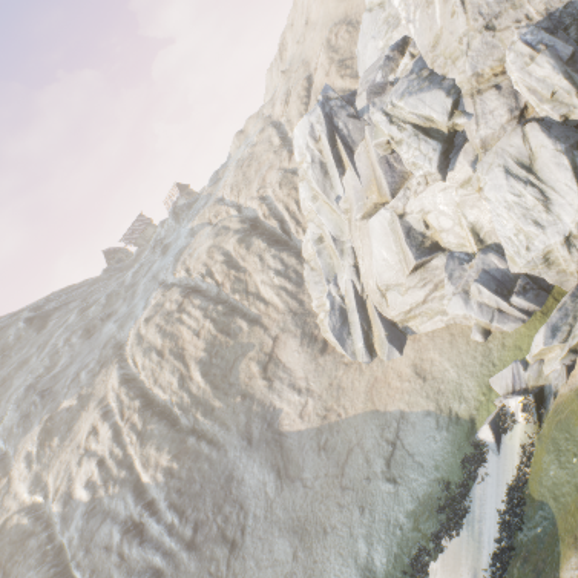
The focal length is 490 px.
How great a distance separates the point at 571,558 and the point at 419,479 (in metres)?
8.90

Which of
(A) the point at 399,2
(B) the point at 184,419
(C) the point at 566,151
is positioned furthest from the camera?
(B) the point at 184,419

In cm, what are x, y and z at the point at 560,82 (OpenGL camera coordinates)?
(1050, 800, -1684)

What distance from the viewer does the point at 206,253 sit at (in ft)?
162

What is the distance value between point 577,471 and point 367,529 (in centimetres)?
1144

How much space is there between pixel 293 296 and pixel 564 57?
2447 centimetres

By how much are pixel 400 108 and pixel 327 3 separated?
36.4 metres

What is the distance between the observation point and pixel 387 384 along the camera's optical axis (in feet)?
87.6

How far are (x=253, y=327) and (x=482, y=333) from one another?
2025 centimetres

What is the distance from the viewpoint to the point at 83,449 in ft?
149

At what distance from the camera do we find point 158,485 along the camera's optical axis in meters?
35.3

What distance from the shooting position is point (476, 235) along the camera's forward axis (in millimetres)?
22359

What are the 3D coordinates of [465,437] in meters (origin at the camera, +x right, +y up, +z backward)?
(7.48, -6.18, -20.61)

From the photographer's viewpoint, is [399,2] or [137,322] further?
[137,322]

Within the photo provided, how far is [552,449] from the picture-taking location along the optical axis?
50.5 ft

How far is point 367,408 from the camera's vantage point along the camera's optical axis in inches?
1068

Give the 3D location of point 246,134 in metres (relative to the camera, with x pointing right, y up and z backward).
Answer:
(-5.96, 22.57, -70.50)

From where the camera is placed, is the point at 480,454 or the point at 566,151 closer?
the point at 566,151

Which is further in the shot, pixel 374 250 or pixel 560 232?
pixel 374 250

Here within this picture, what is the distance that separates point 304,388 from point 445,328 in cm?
1098

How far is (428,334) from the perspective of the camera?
25624mm

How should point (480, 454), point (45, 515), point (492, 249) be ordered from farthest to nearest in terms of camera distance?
point (45, 515)
point (492, 249)
point (480, 454)

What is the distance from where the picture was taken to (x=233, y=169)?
2326 inches
